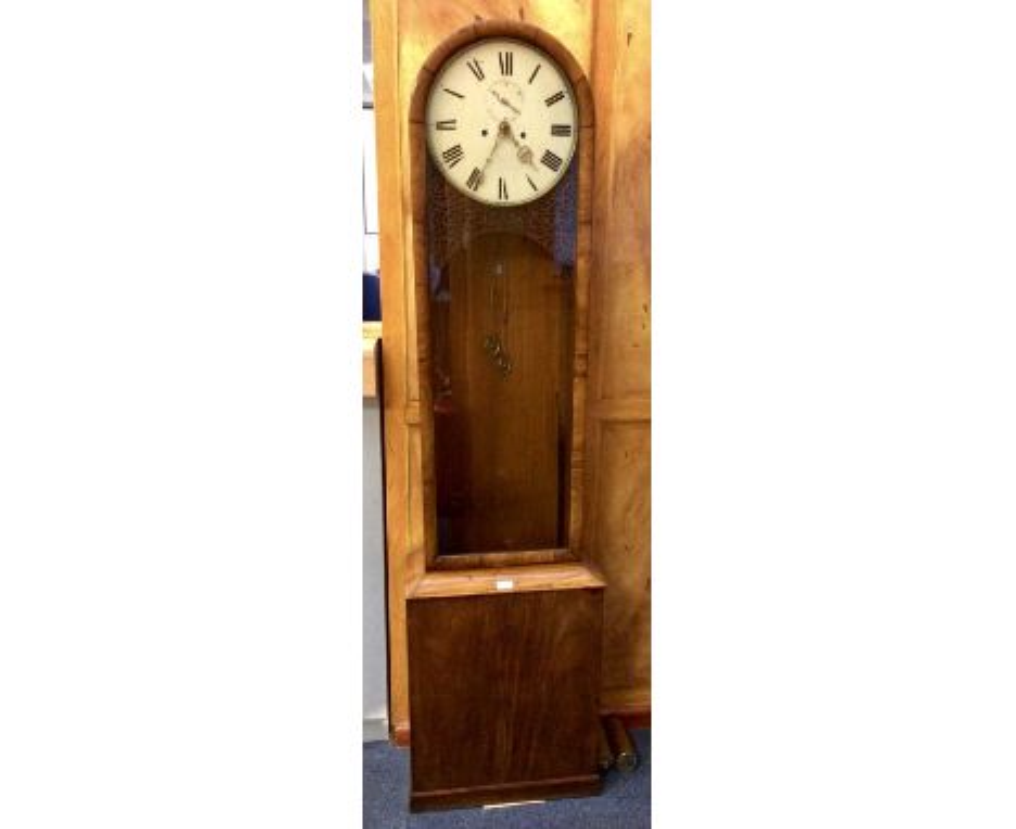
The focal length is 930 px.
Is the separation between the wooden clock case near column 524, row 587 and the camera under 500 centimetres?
Yes.
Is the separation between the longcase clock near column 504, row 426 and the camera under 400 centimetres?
Yes.
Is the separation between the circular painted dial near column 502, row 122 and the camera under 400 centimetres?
Yes.
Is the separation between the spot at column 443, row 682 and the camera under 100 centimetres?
No.
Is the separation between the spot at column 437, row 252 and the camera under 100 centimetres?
No.
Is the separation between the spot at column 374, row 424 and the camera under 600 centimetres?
Yes.
